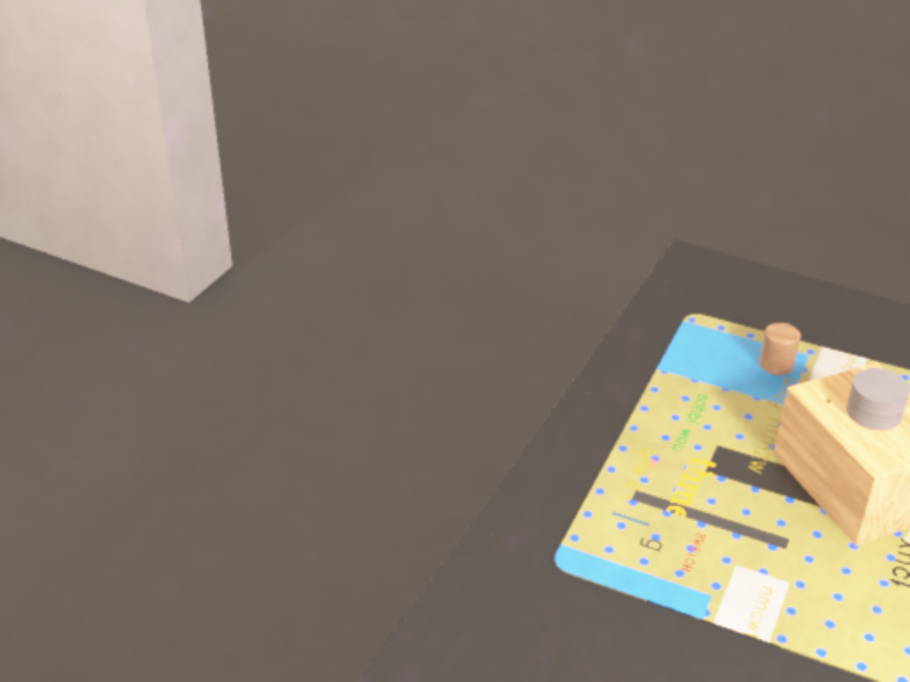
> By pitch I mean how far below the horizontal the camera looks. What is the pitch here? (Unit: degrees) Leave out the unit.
38
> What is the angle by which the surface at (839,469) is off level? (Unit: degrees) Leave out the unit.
90
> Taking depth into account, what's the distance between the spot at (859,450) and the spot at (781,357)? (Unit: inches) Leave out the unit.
7.0
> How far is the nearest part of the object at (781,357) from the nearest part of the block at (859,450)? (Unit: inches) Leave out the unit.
3.2
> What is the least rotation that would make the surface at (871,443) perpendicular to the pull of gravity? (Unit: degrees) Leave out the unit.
0
